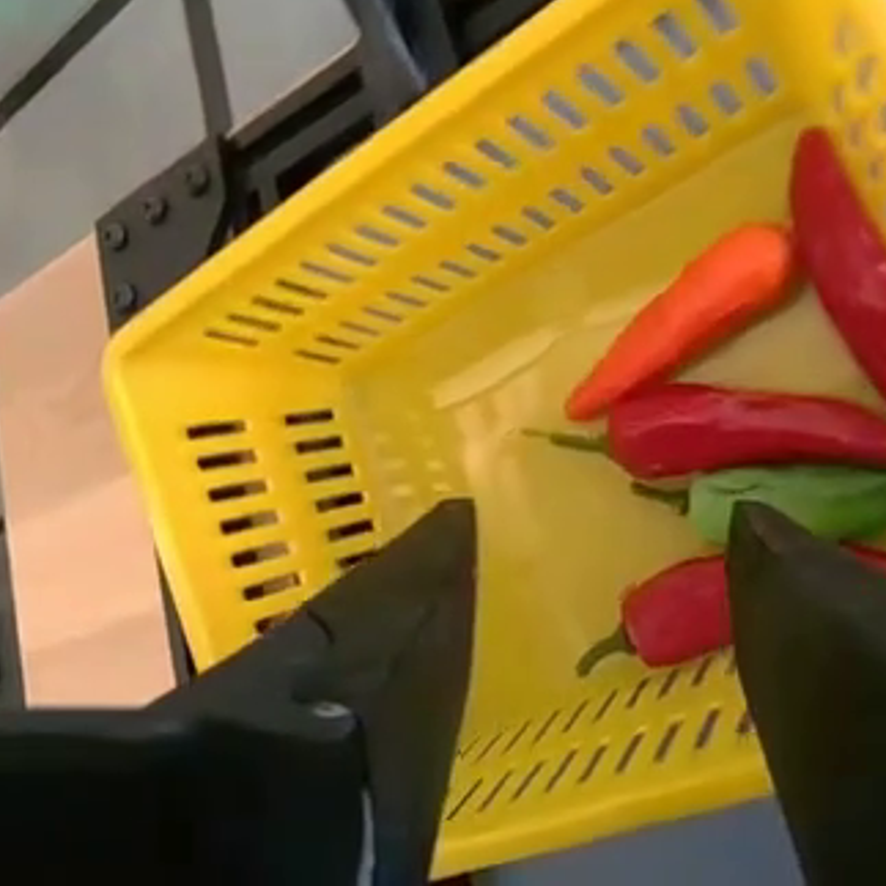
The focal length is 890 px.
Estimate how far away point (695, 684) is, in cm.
16.5
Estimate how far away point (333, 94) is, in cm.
23.3
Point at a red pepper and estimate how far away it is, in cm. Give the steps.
Location: (689, 429)
Edge pixels: (547, 438), (884, 419)
Span in pixels = sqrt((884 - 547)**2 + (438 - 419)**2) = 338 px
Actual span ~ 7.1 cm
Depth = focal length * actual span / span in pixels = 890 * 7.1 / 338 = 18.7 cm
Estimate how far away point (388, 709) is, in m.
0.064
